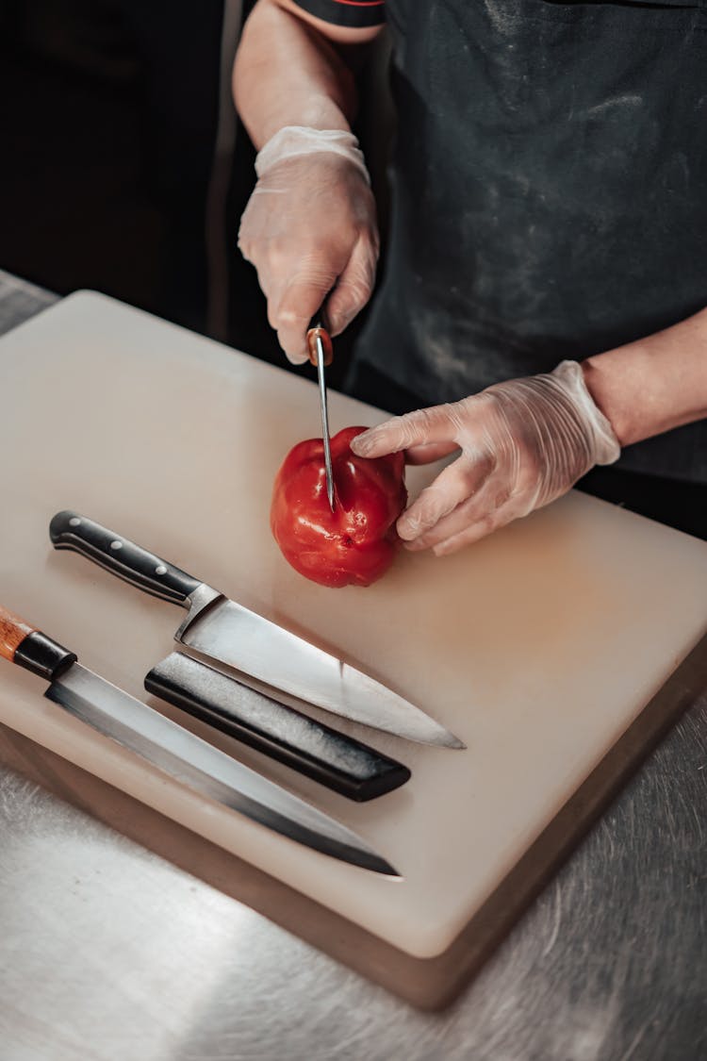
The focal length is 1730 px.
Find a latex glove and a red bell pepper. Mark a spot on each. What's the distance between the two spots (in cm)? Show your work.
Latex glove: pixel (495, 455), depth ~ 114.8 cm
Red bell pepper: pixel (351, 517), depth ~ 110.9 cm
Difference across the image ~ 10.5 cm
Depth difference = 114.8 - 110.9 = 3.9 cm
Distance = sqrt(difference across the image**2 + depth difference**2) = sqrt(10.5**2 + 3.9**2) = 11.2 cm
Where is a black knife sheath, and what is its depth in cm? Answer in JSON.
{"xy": [274, 729], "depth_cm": 102.6}
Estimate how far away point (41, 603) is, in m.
1.131
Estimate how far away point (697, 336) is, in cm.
120.0
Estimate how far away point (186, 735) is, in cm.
102.2
